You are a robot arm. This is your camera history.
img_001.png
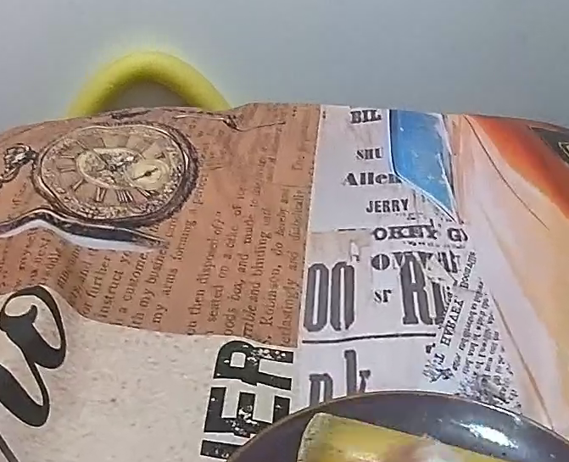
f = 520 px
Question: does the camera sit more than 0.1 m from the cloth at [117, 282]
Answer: Yes.

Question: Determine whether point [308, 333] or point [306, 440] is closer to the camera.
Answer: Point [306, 440].

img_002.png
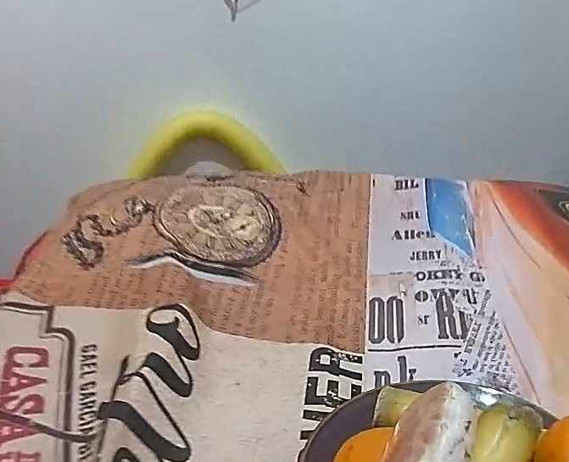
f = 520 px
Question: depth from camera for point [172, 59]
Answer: 1.188 m.

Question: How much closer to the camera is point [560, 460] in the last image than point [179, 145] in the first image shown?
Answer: 0.191 m.

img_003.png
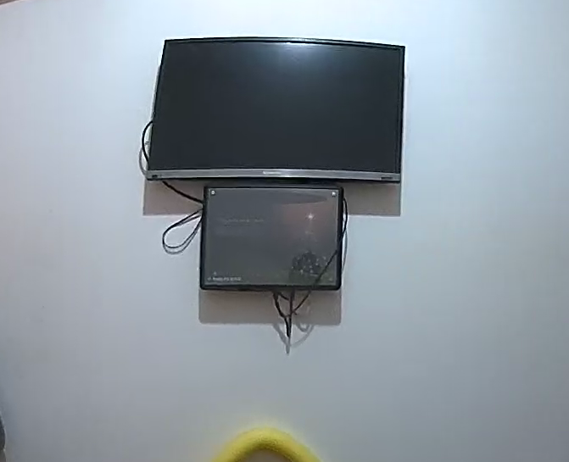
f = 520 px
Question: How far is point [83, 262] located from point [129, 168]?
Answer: 0.302 m.

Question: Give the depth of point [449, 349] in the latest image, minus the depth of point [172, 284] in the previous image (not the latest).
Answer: 1.060 m.

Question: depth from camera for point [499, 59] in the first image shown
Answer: 1.204 m.

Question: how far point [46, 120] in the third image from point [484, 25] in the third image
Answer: 1.441 m.

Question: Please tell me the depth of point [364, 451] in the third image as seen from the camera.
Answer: 1.450 m.

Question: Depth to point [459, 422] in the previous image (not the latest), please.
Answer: 0.209 m.

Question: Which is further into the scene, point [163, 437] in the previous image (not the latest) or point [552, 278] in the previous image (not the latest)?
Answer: Point [552, 278] in the previous image (not the latest).

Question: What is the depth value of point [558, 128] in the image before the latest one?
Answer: 1.354 m.

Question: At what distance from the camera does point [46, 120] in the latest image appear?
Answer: 1.553 m.

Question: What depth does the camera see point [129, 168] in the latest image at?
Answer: 1.536 m.

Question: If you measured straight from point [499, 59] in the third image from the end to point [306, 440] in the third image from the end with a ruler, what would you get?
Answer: 1.257 m.

